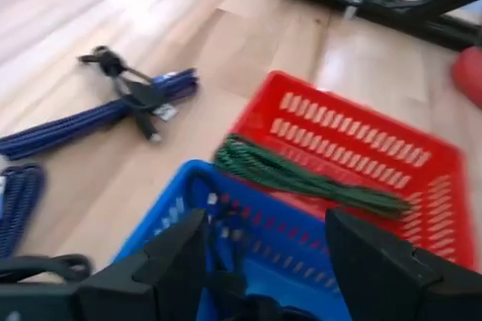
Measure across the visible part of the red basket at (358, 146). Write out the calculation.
Actual size ≈ 14.9 cm
Opposite edges: (250, 102), (468, 212)
Size in the image = √((468 - 250)² + (212 - 102)²) = 244 px
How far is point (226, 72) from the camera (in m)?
0.329
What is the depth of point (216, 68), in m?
0.329
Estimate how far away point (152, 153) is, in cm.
24.7
